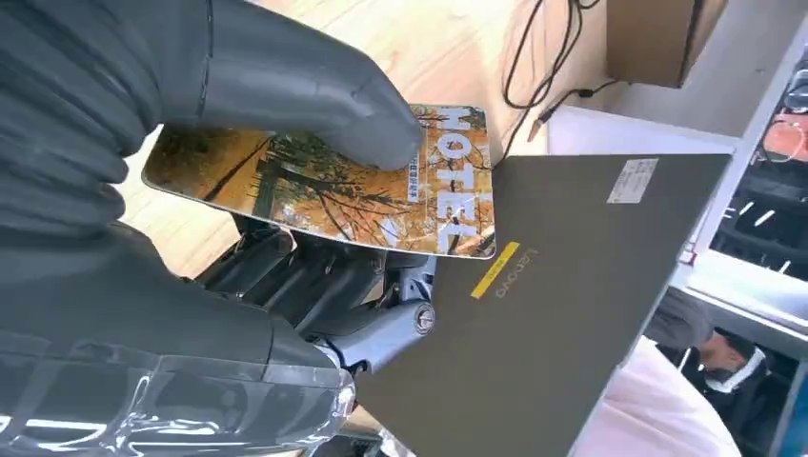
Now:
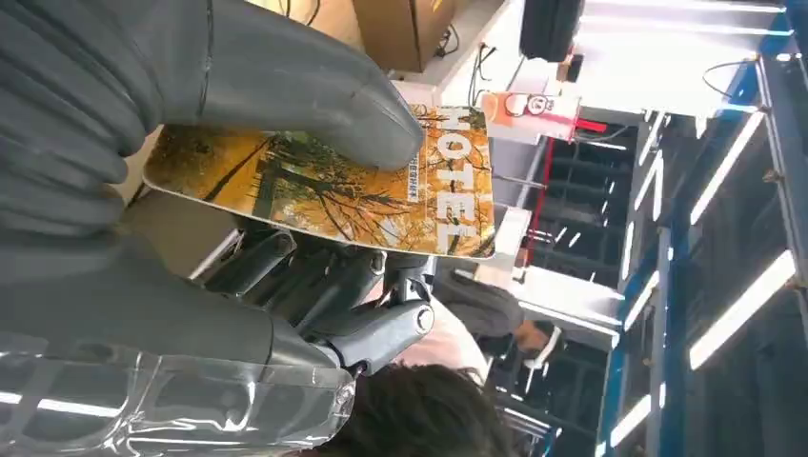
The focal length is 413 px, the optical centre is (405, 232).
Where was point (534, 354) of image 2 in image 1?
[722, 375]
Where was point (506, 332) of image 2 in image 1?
[688, 346]
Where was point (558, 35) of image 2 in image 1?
out of view
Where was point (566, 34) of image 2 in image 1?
out of view
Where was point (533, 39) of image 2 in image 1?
out of view
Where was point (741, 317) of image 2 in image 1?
out of view
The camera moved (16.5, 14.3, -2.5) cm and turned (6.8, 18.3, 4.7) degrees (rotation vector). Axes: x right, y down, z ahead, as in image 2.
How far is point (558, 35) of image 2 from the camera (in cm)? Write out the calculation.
In image 1: out of view, so can't triangulate
Estimated depth ≈ 94.8 cm
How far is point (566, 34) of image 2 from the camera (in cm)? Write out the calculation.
In image 1: out of view, so can't triangulate
Estimated depth ≈ 94.3 cm
